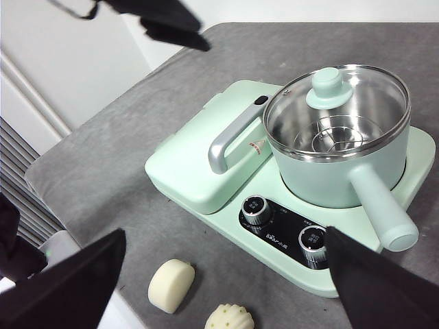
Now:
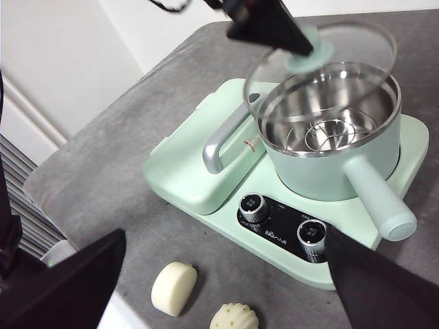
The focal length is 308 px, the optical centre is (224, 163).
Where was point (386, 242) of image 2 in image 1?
[387, 253]
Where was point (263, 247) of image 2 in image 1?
[263, 250]
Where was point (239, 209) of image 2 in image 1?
[242, 210]
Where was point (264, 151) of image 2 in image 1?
[270, 153]
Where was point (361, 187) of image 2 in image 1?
[365, 196]
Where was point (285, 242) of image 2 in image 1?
[285, 246]
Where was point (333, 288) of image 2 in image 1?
[331, 296]
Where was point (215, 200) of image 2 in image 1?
[218, 200]
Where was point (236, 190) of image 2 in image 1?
[240, 191]
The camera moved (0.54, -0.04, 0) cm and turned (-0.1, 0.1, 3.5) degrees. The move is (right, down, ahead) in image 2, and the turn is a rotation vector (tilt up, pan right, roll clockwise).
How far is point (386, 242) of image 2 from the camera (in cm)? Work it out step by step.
Same point in image 1: (387, 253)
Lens distortion: small
With the camera's turn undone = (387, 253) rotated by (0.1, -0.1, -3.5) degrees = (391, 242)
Shift in x = 391 − 386 = 5 px, too small to triangulate
Depth by eye ≈ 36.3 cm
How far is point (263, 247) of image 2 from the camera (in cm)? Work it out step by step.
Same point in image 1: (263, 250)
Lens distortion: small
With the camera's turn undone = (263, 250) rotated by (0.1, -0.1, -3.5) degrees = (268, 247)
Shift in x = 268 − 263 = 5 px, too small to triangulate
Depth by eye ≈ 35.8 cm
